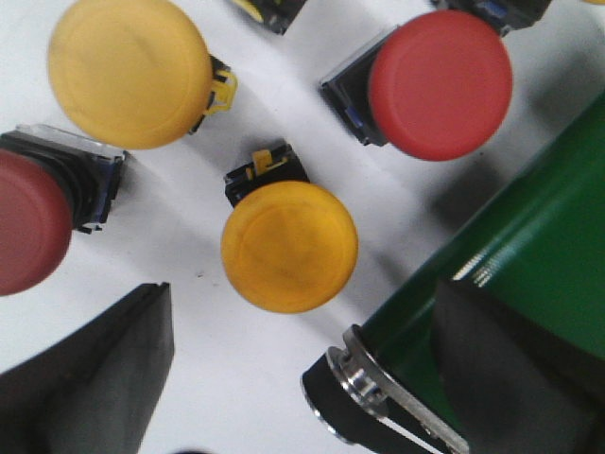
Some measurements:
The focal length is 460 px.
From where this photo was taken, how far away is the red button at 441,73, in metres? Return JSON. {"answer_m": 0.121}
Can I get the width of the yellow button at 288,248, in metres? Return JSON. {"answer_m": 0.038}
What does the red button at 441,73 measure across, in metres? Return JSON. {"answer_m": 0.038}
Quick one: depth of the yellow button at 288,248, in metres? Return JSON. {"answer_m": 0.127}
